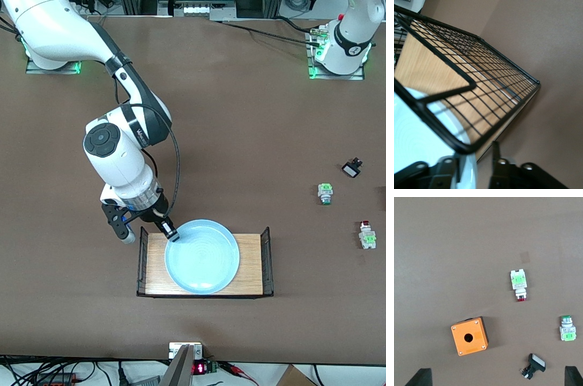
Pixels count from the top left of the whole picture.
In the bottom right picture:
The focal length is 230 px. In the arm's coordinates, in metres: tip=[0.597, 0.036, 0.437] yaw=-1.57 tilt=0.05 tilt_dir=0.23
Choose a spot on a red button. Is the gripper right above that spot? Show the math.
Red button: pixel (519, 282)
Spot straight below the gripper: (512, 304)
Gap right in the image ~ 0.017 m
Gap up in the image ~ 0.061 m
Image right, in the arm's axes = (cos(yaw), sin(yaw)) = (cos(-1.57), sin(-1.57)) = (0.001, -1.000)
Image up, in the arm's axes = (-sin(yaw), cos(yaw)) = (1.000, 0.001)
Move = gap right * image right + gap up * image up = 0.017 * (0.001, -1.000) + 0.061 * (1.000, 0.001) = (0.061, -0.017) m
Target = tip + move = (0.597, 0.036) + (0.061, -0.017) = (0.658, 0.019) m
Length of the move = sqrt(0.061**2 + (-0.017)**2) = 0.063 m
Lined up (within 0.02 m)? 0.063 >= 0.02, so no
